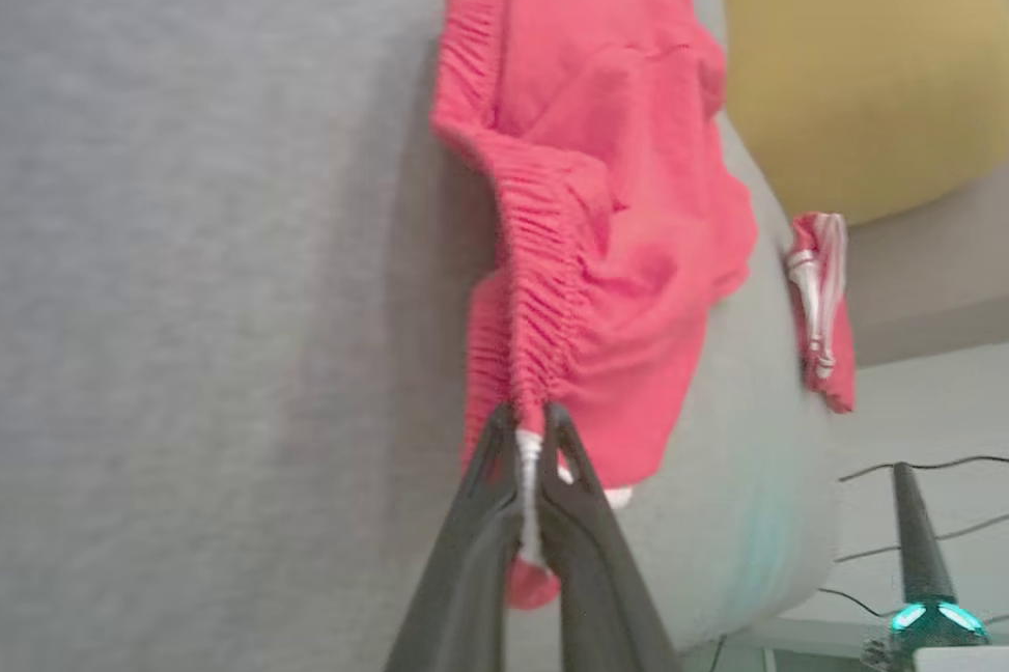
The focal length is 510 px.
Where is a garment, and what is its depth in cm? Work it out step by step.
Location: (815, 259)
Edges: (814, 211), (826, 401)
Size in the image = sqrt((826 - 814)**2 + (401 - 211)**2) = 190 px
Actual size ~ 20.3 cm
Distance from the camera = focal length * actual size / size in the image = 510 * 20.3 / 190 = 54.5 cm
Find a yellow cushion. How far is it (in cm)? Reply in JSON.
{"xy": [880, 62], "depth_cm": 63.5}
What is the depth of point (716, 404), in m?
0.309
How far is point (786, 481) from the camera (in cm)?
42.1
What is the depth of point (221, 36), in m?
0.119
